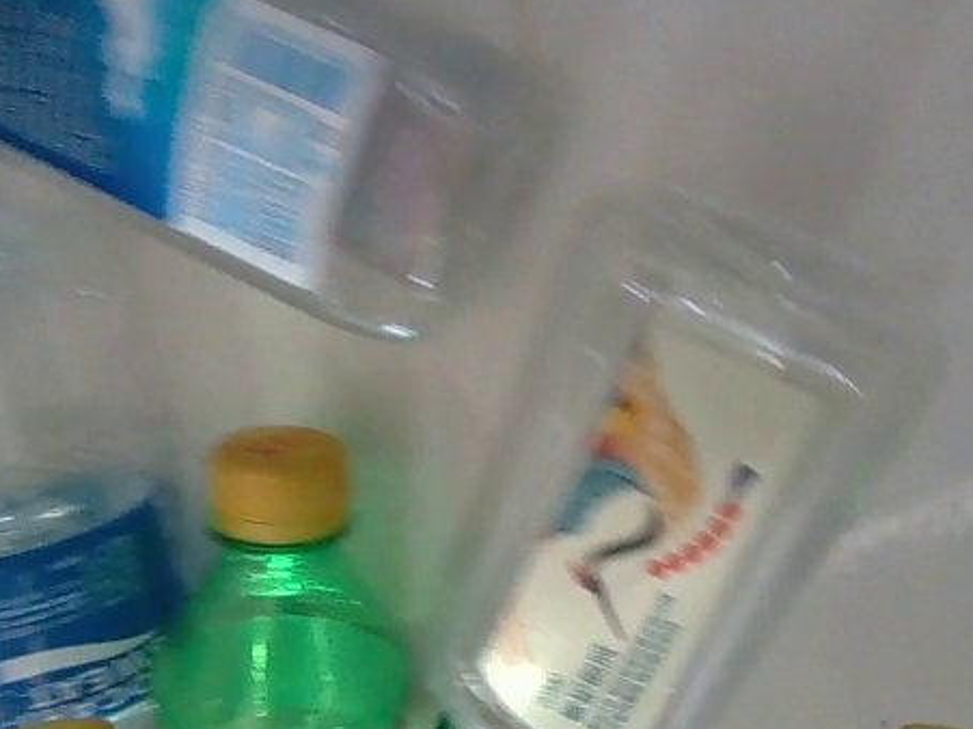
For the blue label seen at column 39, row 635 to get to the green bottle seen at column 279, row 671, it must be dragged across the image to the right.
If the yellow cap seen at column 279, row 482 were picked up and set down at the blue label, it would have traveled across the image to the left.
Vertical direction of the yellow cap seen at column 279, row 482 from the green bottle in the frame: up
